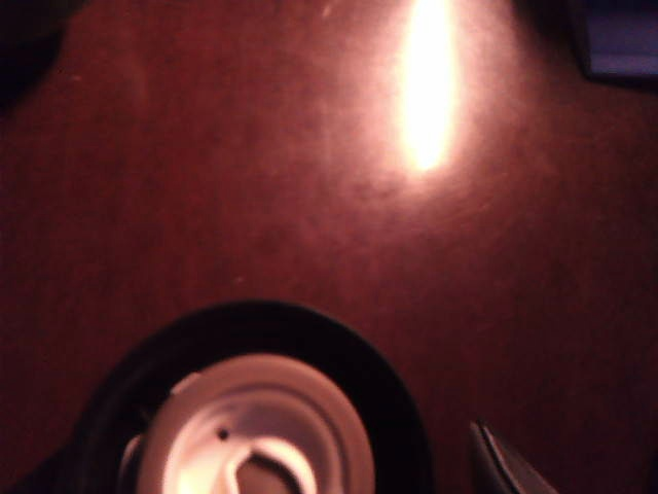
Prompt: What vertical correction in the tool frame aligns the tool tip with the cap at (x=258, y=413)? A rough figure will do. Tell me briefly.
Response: Should be 1 centimetre up.

